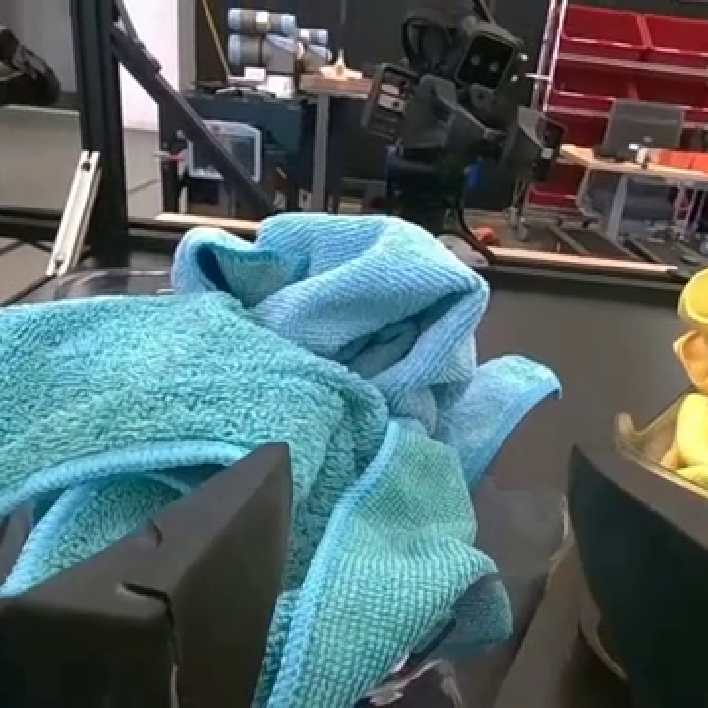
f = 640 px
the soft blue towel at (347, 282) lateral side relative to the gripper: Left
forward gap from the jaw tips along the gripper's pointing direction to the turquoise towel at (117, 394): 8.2 centimetres
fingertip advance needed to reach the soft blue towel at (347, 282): 11.8 centimetres
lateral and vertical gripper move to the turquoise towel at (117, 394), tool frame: Left 8.9 centimetres / down 2.2 centimetres
